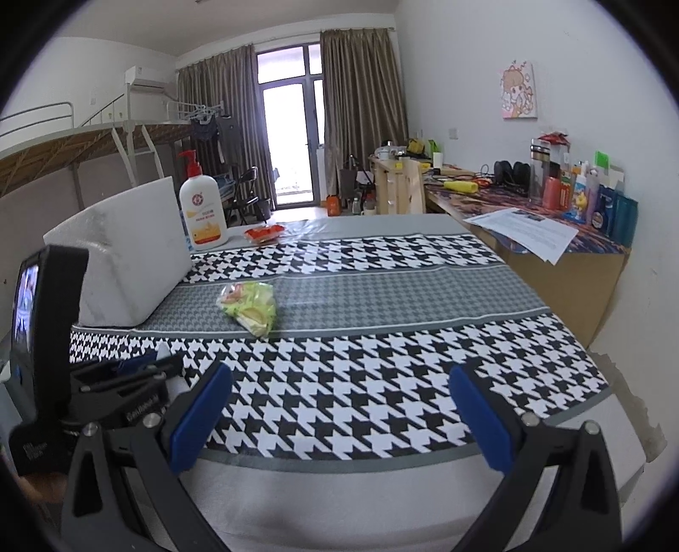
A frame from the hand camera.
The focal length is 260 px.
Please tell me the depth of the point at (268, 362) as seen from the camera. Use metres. Approx. 0.208 m.
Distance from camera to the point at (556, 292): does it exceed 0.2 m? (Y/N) Y.
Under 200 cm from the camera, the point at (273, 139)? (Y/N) N.
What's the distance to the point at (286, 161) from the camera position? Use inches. Approx. 137.8 in.
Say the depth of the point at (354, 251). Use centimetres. Approx. 39.1 cm.
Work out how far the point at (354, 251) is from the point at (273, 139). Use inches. Approx. 148.2 in.
